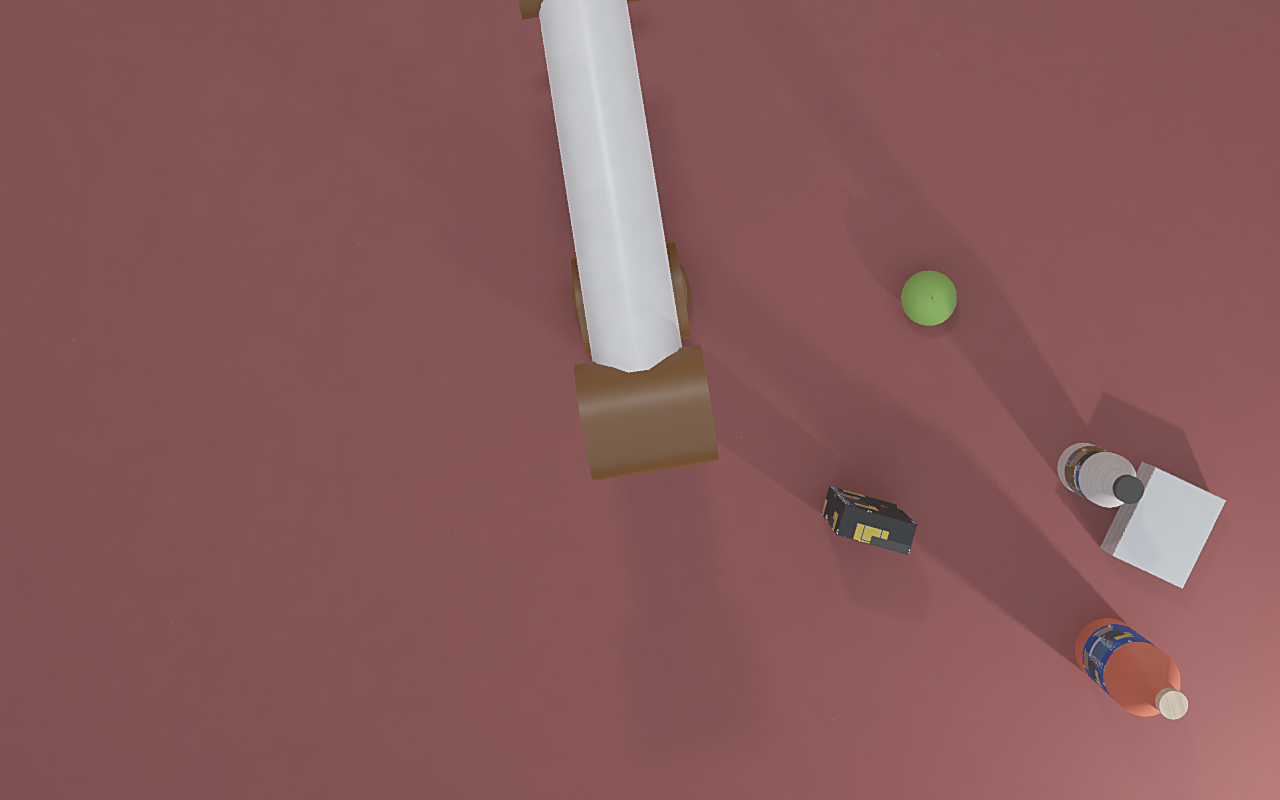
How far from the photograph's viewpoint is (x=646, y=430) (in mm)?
1751

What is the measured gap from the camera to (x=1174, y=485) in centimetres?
232.6

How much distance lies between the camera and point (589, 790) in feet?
7.924

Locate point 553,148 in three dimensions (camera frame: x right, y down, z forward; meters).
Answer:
(-0.101, -0.294, 2.363)

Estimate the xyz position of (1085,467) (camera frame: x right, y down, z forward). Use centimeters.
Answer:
(49.7, 7.5, 225.6)

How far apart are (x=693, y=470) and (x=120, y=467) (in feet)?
2.221

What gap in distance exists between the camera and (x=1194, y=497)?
7.636ft

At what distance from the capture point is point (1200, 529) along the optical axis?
2.330m

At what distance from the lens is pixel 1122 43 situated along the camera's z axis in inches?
92.71

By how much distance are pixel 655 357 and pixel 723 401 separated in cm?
62.0

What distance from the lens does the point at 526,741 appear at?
2411 millimetres

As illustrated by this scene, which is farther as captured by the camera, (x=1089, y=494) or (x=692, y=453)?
(x=1089, y=494)

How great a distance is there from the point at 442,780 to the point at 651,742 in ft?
0.833

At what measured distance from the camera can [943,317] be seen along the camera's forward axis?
7.642ft

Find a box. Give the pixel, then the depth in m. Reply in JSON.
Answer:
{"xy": [1163, 526], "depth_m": 2.330}

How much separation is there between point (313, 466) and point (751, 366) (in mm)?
530

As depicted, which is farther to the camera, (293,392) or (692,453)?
(293,392)
